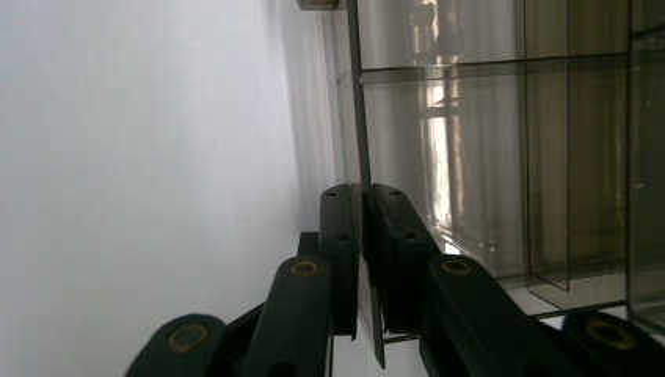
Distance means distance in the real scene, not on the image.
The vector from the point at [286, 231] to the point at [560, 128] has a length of 10.3 centimeters.
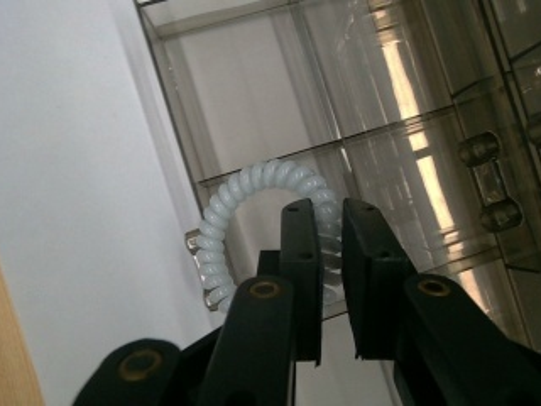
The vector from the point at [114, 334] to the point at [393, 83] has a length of 17.9 centimeters.
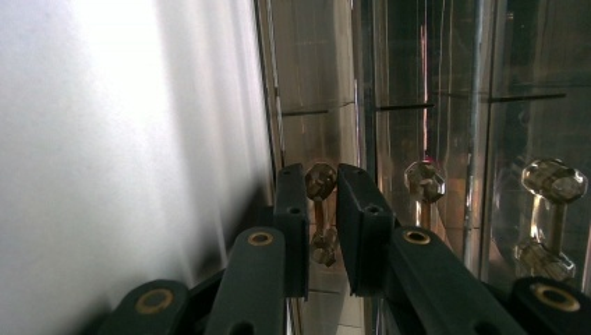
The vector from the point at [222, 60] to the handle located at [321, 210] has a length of 5.2 centimeters.
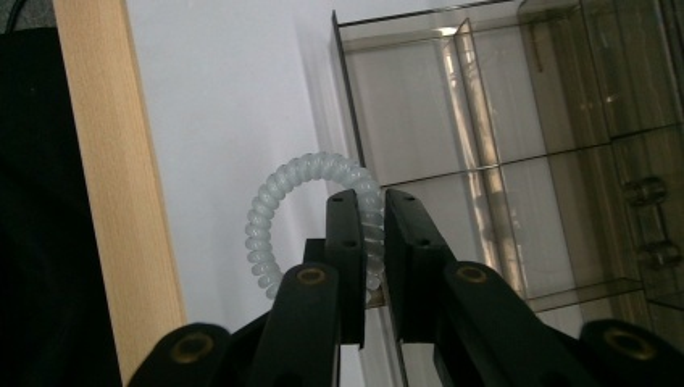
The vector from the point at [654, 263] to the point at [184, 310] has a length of 20.1 centimeters.
